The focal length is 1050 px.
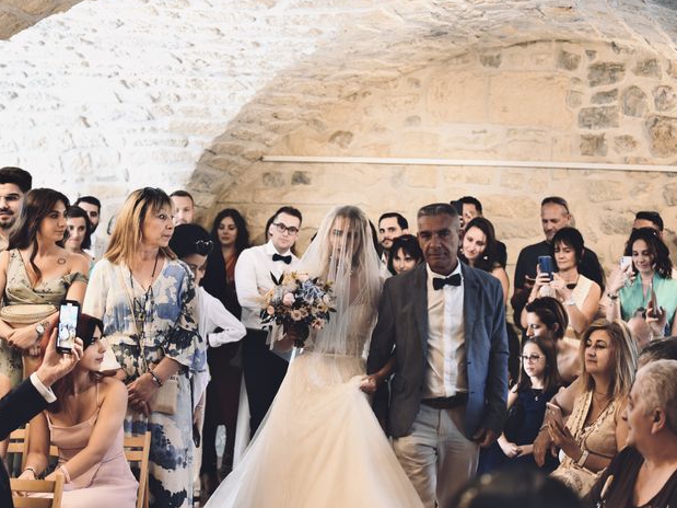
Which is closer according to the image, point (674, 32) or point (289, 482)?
point (289, 482)

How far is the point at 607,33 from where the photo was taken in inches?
290

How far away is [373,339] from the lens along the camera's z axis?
466 centimetres

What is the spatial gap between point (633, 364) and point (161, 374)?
190cm

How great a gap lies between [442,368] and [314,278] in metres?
0.78

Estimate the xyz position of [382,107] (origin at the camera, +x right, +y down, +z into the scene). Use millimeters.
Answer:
(349, -1165, 8364)

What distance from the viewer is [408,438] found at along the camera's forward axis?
4.48m

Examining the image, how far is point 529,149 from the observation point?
8102 millimetres

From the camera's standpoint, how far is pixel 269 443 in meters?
4.80

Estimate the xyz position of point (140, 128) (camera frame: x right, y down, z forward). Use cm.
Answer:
(-146, -92, 771)

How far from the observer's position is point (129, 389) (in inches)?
169

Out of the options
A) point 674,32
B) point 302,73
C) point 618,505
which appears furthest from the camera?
point 302,73

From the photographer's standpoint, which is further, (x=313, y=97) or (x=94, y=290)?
(x=313, y=97)

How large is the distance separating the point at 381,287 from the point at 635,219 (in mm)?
2823

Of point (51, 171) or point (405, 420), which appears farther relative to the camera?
point (51, 171)

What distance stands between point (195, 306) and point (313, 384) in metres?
0.74

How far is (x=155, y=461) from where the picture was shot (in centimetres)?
430

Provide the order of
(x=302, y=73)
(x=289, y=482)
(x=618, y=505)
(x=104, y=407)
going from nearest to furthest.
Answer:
(x=618, y=505), (x=104, y=407), (x=289, y=482), (x=302, y=73)

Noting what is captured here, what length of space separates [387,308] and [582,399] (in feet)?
3.25

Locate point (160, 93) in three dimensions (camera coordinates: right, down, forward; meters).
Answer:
(-1.27, -1.14, 7.48)

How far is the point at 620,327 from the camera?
13.3 feet

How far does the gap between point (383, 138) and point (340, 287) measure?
3617 millimetres

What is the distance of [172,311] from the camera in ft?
14.5
